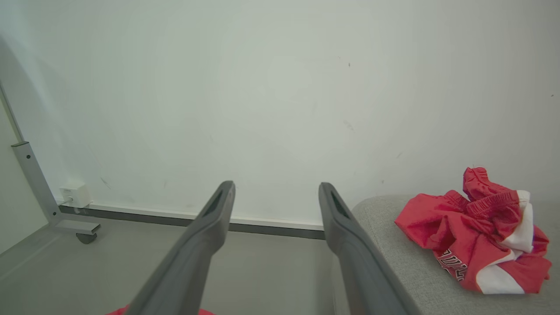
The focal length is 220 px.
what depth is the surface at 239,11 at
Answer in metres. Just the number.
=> 0.53
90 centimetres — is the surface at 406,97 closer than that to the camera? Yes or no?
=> yes
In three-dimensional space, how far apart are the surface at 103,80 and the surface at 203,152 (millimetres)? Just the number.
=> 382
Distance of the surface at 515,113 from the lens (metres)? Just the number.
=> 0.54
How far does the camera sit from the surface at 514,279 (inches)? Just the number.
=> 8
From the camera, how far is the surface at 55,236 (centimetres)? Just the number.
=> 77
